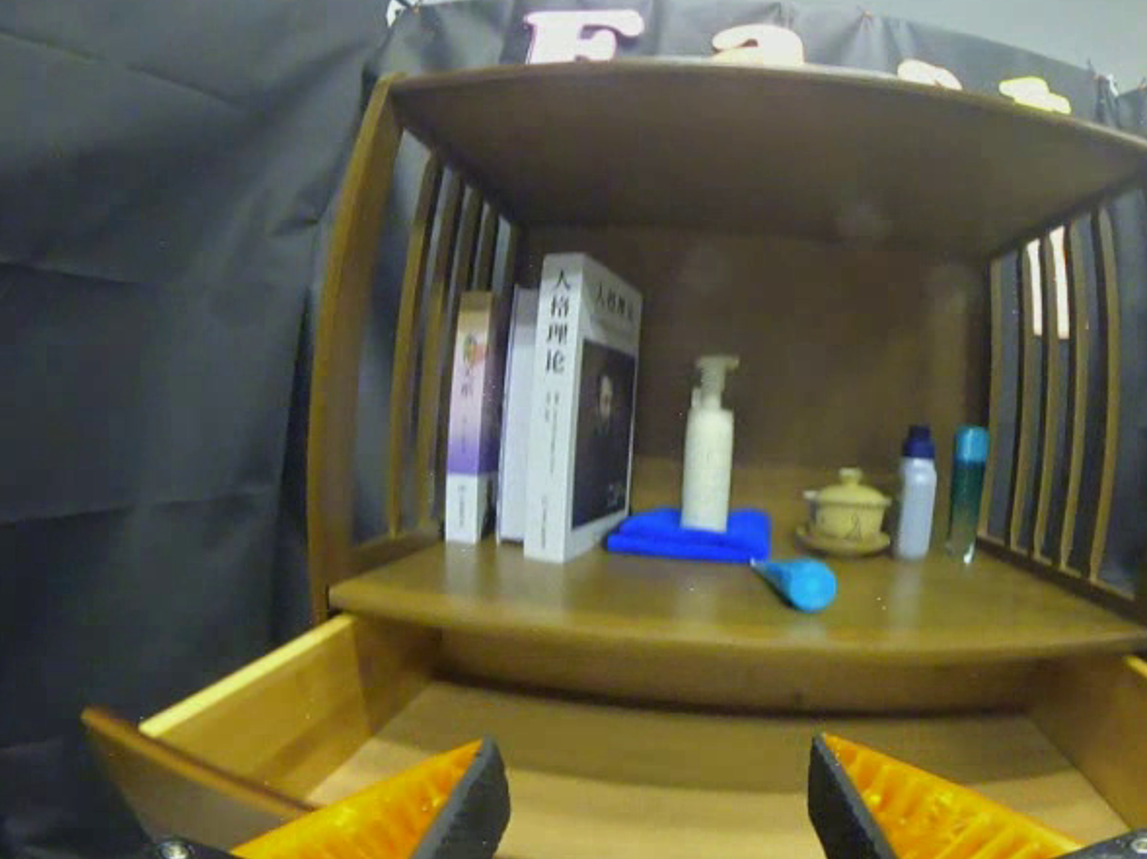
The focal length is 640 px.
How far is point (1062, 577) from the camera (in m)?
0.439
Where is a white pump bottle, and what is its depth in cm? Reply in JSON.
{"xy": [711, 421], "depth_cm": 56.7}
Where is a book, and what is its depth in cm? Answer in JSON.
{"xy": [591, 304], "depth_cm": 48.3}
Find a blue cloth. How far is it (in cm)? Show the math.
Pixel: (651, 534)
Edges: (608, 535), (770, 535)
Apparent size = 770 - 608 = 162 px
Physical size ≈ 13.9 cm
Distance = focal length * physical size / apparent size = 640 * 13.9 / 162 = 54.9 cm
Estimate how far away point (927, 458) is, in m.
0.543
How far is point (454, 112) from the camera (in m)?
0.364
